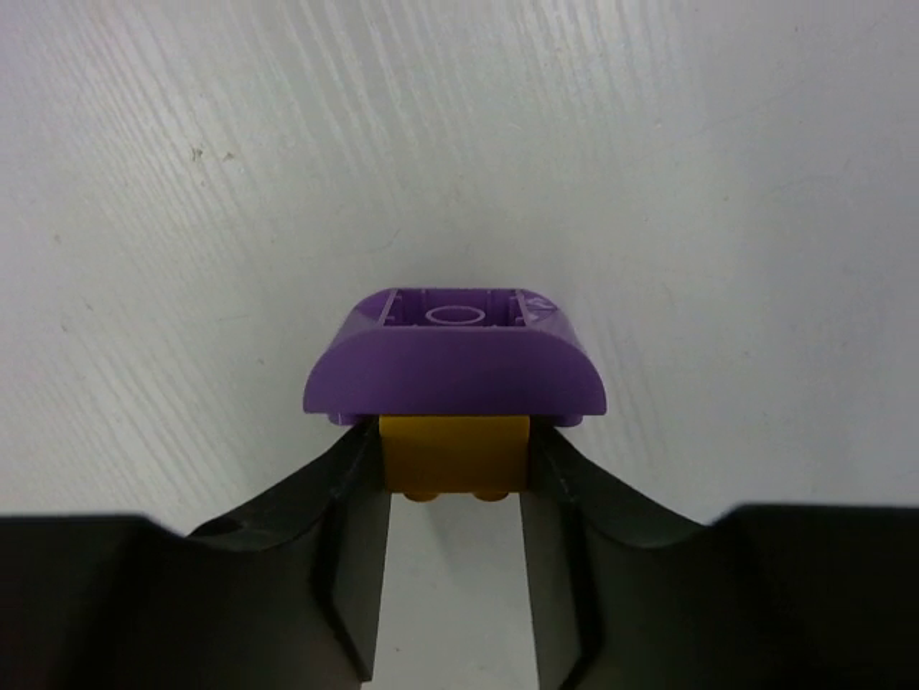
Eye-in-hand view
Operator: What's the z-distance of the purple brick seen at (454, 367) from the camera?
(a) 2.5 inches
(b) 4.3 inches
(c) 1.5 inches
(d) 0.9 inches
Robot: b
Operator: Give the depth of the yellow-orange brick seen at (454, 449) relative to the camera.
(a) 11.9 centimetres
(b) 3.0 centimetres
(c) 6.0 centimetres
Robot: a
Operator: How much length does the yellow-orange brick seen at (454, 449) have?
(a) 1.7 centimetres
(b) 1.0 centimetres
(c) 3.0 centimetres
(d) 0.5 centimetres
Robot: c
